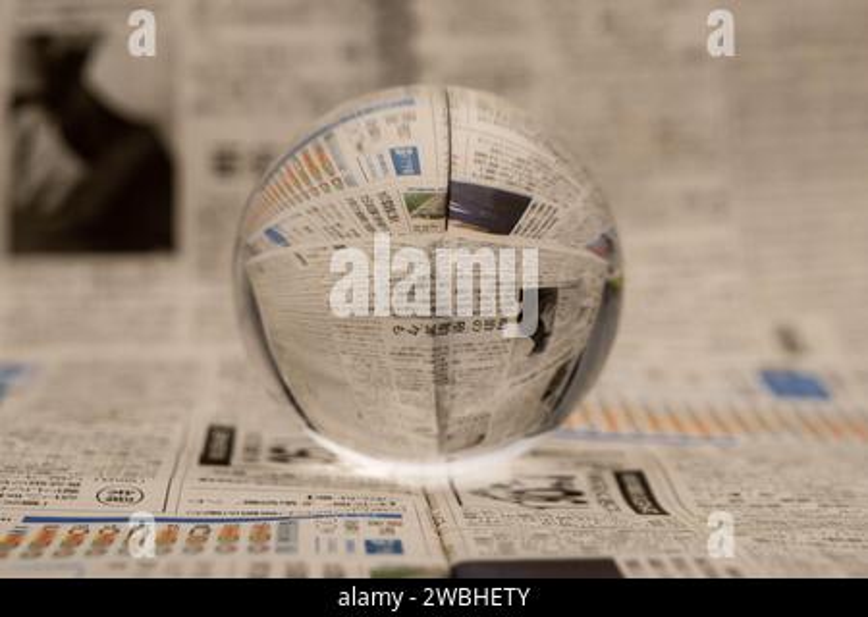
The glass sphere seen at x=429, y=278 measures 8.0 cm across.
